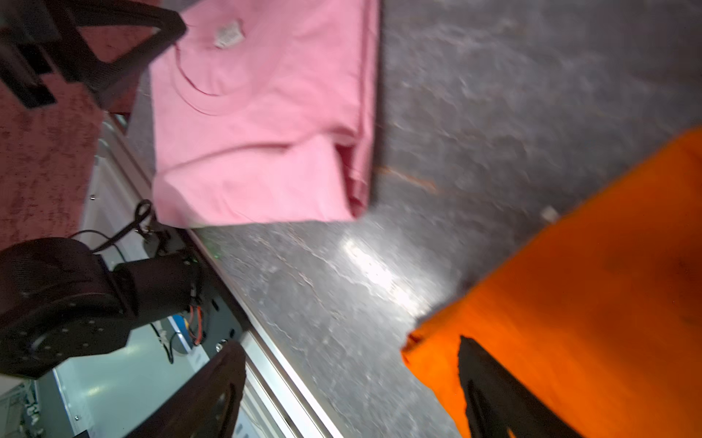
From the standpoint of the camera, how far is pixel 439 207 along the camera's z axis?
0.163 metres

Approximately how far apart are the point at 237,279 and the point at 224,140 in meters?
0.132

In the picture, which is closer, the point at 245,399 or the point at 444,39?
the point at 444,39

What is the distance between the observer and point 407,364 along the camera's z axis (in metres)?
0.149

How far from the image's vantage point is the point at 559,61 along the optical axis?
13.1 centimetres

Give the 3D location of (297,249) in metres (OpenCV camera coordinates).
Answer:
(-0.043, 0.028, 0.218)

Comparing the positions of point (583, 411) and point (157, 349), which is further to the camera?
point (157, 349)

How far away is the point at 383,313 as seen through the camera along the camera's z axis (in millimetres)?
184

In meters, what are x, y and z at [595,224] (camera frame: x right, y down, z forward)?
(0.121, 0.004, 0.119)

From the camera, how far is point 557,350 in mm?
129

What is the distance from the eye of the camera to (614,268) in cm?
11.8

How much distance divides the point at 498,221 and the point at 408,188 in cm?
5.7

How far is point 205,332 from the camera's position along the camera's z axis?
0.272m

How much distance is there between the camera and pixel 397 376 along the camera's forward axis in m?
0.181

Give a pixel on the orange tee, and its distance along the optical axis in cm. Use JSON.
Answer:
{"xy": [588, 302], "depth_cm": 12.2}

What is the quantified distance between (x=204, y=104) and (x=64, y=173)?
352mm

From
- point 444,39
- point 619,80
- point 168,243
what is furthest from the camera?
point 168,243

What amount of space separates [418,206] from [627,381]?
0.127 meters

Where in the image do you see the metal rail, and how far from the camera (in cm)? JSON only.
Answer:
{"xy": [236, 302], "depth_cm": 25.7}
